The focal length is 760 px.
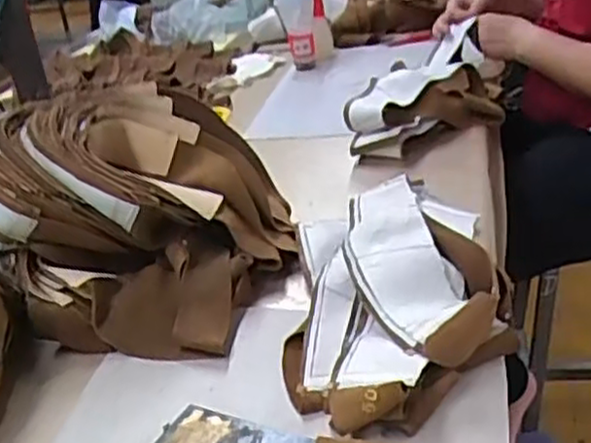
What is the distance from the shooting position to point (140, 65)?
1.630m

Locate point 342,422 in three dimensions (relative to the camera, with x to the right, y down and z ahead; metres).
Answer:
(0.038, 0.161, 0.609)

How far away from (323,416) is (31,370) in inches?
11.95

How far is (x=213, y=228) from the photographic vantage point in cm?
80.5

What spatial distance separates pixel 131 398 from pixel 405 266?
279 mm

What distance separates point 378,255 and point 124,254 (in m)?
0.276

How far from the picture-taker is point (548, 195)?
1.208 metres

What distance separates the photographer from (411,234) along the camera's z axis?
2.340 feet

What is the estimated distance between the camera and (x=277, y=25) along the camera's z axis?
5.347ft

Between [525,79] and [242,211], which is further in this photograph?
[525,79]

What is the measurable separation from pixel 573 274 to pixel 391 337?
40.34 inches

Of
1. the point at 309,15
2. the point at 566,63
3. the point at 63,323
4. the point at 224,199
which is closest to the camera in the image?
the point at 63,323

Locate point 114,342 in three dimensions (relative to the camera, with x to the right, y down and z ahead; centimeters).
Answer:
(-18.2, 12.1, 75.7)

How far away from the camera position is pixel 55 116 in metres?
0.810

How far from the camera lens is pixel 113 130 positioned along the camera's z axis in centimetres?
86.3

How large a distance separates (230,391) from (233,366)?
3.5 centimetres

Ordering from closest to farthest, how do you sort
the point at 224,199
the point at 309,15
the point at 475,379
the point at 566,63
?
the point at 475,379 < the point at 224,199 < the point at 566,63 < the point at 309,15

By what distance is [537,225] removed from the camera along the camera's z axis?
1.216m

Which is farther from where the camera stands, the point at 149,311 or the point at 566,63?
the point at 566,63

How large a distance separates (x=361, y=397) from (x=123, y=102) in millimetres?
481

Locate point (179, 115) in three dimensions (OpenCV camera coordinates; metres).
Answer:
(-0.138, -0.127, 0.901)

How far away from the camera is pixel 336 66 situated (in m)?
1.508

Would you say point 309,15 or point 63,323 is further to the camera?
point 309,15
